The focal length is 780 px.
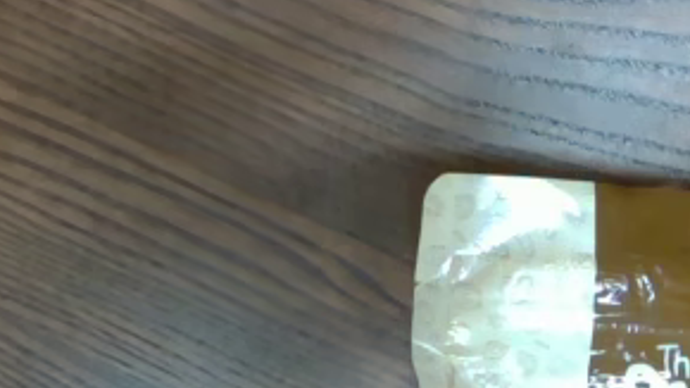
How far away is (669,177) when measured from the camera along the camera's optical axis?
23.0 cm

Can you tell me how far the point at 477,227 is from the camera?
211 mm

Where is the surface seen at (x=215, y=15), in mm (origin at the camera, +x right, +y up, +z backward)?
(-39, 54, -229)

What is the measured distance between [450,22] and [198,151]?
8.5cm

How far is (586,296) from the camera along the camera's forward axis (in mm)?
194

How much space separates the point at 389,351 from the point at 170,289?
0.071 m

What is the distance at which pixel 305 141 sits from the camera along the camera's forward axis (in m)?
0.234

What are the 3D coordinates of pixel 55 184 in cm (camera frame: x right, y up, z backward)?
(-9.1, 0.3, -24.1)

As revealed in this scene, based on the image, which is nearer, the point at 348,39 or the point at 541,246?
the point at 541,246

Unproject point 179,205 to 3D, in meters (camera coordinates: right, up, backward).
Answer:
(-0.051, -0.003, -0.240)

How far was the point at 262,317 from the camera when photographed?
245mm

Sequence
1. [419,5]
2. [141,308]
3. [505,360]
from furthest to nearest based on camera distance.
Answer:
[141,308] > [419,5] > [505,360]

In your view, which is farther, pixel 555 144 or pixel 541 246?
pixel 555 144

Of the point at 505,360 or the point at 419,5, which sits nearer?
the point at 505,360

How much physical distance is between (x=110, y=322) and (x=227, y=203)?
55 mm

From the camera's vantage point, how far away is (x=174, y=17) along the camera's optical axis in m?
0.229

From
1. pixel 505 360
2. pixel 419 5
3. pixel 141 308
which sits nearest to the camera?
pixel 505 360

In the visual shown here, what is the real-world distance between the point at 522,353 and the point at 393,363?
5.9 cm

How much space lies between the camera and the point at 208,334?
0.247m

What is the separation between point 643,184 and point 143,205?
151 mm

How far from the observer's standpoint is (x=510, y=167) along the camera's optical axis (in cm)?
23.2

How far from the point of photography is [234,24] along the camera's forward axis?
0.229m

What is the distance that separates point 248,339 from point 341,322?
0.030 metres
